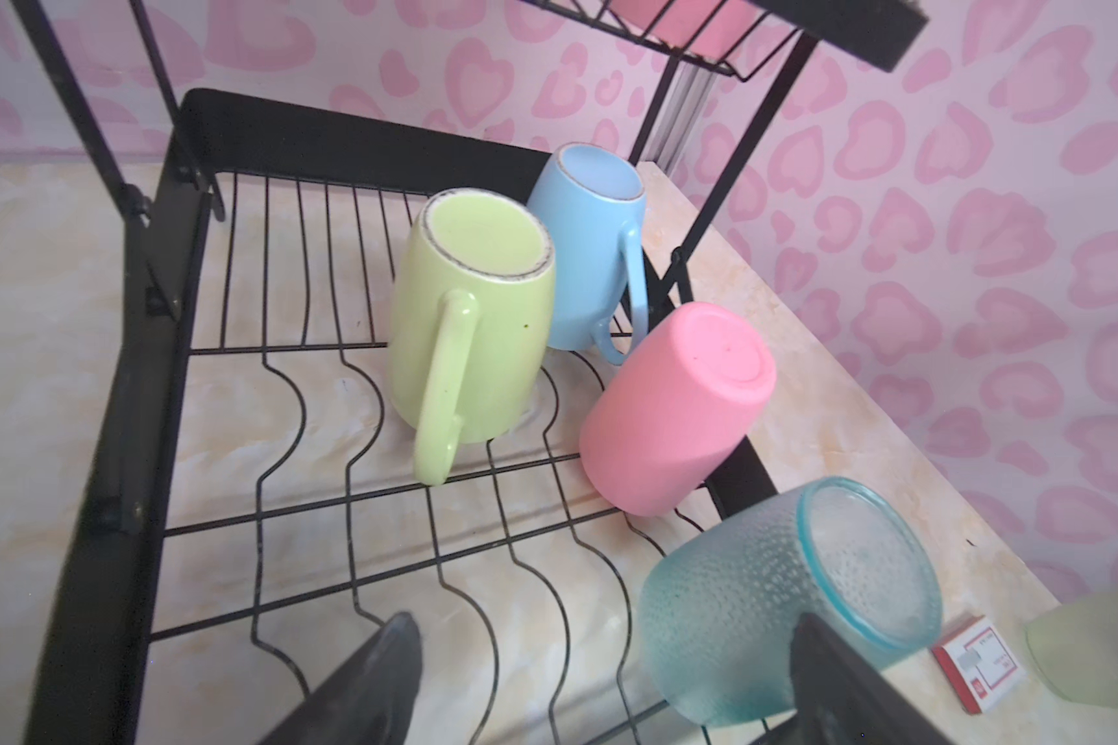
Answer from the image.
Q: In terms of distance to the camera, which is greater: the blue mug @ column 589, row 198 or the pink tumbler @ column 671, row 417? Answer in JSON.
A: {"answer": "blue mug"}
